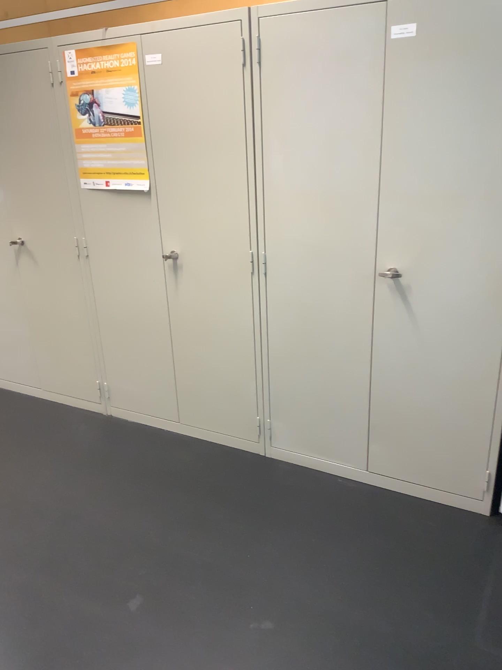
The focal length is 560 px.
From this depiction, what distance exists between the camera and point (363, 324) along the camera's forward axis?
222 cm

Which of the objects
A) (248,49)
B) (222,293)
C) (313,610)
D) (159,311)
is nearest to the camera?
(313,610)

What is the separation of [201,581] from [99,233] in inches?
65.3

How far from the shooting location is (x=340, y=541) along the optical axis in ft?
6.90

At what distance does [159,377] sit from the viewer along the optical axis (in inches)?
112

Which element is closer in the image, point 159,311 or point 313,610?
point 313,610

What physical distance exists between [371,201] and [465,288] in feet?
1.50

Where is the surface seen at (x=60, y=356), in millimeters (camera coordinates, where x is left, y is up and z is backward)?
(1078, -161, -3166)

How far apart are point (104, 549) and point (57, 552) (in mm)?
176

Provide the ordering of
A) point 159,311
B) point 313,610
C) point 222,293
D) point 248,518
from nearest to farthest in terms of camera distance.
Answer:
point 313,610
point 248,518
point 222,293
point 159,311

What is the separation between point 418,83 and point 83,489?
2.09 m

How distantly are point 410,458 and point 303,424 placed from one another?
48cm

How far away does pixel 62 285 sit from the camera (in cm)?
297

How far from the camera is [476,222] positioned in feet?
6.19

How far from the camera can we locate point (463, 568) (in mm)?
1962

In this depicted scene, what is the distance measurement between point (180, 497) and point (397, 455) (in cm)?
94

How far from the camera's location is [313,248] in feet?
7.26

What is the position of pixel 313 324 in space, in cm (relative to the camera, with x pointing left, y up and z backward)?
(-27, 1, -232)

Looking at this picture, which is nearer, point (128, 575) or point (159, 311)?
point (128, 575)

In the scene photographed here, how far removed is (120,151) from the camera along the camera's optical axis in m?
2.50

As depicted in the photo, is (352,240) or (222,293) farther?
(222,293)

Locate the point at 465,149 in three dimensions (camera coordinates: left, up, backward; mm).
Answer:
(-707, 585, -1827)

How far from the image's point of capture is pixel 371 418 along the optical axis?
7.67 ft
